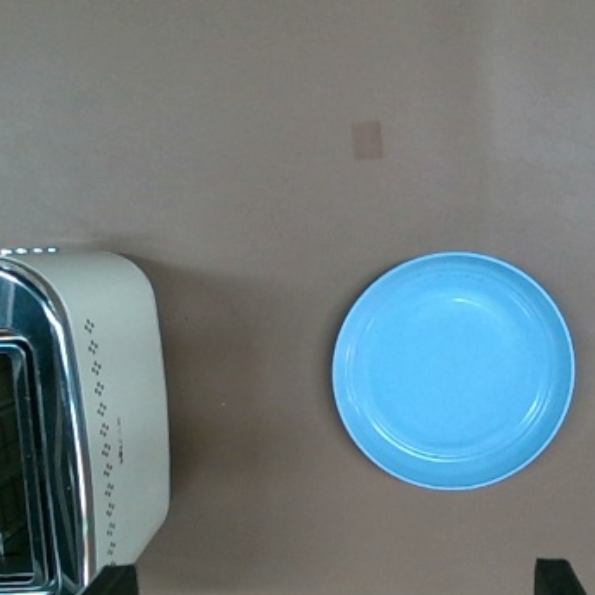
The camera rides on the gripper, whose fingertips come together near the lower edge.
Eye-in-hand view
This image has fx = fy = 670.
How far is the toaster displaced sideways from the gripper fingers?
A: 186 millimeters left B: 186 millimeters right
A
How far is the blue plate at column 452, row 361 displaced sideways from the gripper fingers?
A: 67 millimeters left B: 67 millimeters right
B
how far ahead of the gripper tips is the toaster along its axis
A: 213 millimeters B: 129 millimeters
A
